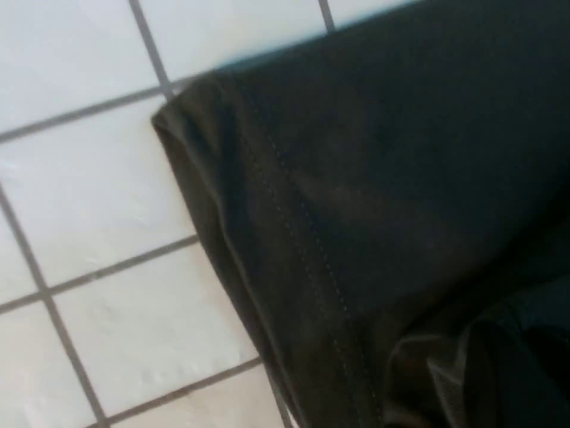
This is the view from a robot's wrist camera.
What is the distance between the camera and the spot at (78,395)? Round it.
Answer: 15cm.
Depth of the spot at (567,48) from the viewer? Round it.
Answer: 15cm.
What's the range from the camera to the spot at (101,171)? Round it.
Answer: 14cm.
